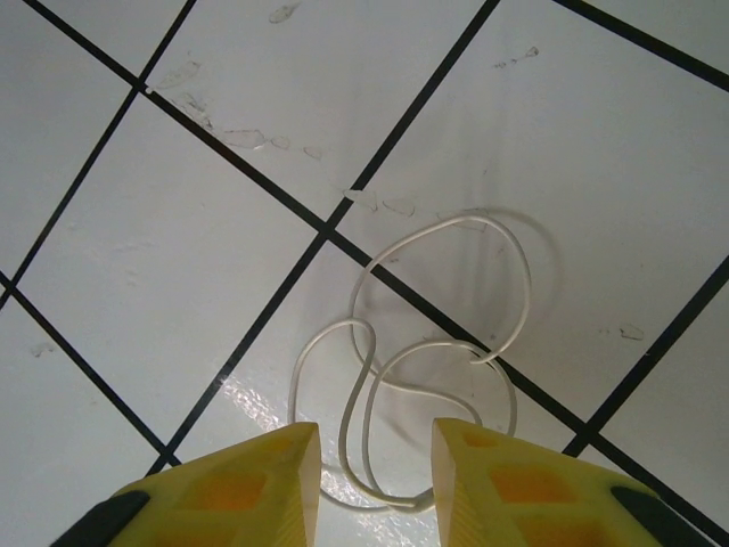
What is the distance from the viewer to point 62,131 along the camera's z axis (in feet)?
0.604

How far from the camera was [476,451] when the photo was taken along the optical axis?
75 millimetres

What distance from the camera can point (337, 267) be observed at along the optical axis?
0.149 metres

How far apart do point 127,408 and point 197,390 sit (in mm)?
32

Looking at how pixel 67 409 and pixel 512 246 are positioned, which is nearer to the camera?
pixel 512 246

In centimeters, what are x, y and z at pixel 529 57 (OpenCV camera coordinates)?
(5.1, -6.8, 13.7)

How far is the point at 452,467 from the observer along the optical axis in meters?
0.072

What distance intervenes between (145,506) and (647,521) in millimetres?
65

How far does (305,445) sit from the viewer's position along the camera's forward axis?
7.8cm

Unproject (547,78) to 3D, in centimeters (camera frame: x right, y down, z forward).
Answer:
(5.5, -6.1, 13.5)

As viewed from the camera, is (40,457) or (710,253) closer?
(710,253)

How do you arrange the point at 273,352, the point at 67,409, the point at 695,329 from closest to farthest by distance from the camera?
the point at 695,329, the point at 273,352, the point at 67,409

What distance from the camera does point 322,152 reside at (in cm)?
15.3

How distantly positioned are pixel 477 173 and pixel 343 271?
53 millimetres

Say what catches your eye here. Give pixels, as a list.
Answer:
- thin white wire (524, 291)

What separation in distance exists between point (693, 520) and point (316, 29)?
188mm

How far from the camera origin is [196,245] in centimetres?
16.4

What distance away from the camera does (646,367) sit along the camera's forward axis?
124 mm
